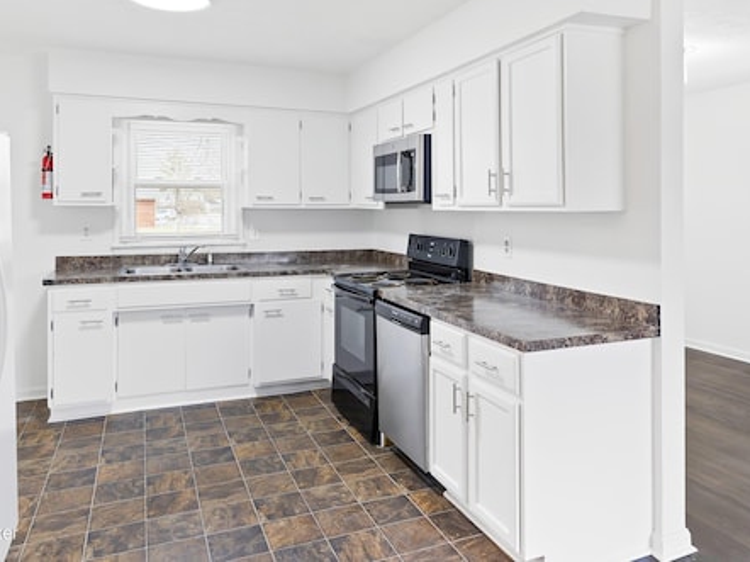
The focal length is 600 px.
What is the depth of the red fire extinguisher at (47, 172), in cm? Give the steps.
Edges: (47, 146), (46, 199)
Physical span ≈ 36.8 cm
Span in the image = √((47 − 46)² + (199 − 146)²) = 53 px
Distance from the camera = focal length × physical span / span in the image = 600 × 36.8 / 53 = 416.6 cm
